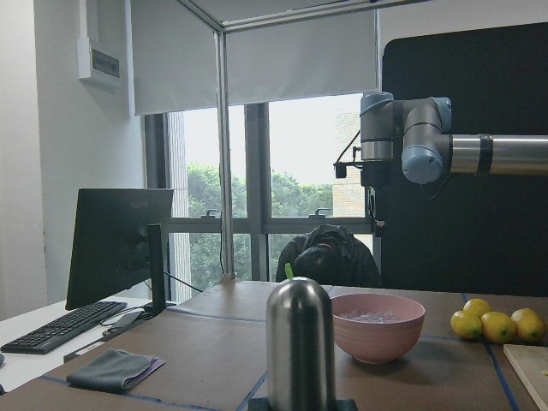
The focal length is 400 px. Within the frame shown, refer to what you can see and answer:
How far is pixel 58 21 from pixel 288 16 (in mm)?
1665

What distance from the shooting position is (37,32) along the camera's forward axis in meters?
2.178

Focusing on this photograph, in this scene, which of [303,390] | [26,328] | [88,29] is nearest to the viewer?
[303,390]

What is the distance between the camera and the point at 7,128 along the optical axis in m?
2.254

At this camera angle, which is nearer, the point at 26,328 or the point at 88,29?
the point at 26,328

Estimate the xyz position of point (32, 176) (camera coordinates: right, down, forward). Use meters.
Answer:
(-1.353, -0.174, 2.228)

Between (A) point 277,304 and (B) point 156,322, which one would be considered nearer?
(A) point 277,304

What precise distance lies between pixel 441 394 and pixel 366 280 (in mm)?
1105

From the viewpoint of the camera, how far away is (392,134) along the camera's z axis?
0.915 m

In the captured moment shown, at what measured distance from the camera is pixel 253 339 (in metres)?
0.896

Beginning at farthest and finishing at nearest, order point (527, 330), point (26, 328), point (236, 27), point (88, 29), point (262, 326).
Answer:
point (88, 29)
point (236, 27)
point (26, 328)
point (262, 326)
point (527, 330)

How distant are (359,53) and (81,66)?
1.728 m

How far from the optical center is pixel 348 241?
69.96 inches

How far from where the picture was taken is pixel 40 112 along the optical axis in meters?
2.207

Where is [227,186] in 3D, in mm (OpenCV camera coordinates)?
(-177, -81, 1496)

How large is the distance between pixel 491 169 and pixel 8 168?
2.459 m

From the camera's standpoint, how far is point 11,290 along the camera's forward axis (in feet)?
7.639

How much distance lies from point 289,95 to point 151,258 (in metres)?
1.725

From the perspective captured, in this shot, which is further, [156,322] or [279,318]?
[156,322]

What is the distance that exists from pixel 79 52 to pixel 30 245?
1.205 meters

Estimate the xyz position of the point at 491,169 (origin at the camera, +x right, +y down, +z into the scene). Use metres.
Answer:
(0.419, -0.073, 0.767)

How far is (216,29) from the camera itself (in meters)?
1.430

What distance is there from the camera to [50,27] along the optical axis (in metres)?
2.256
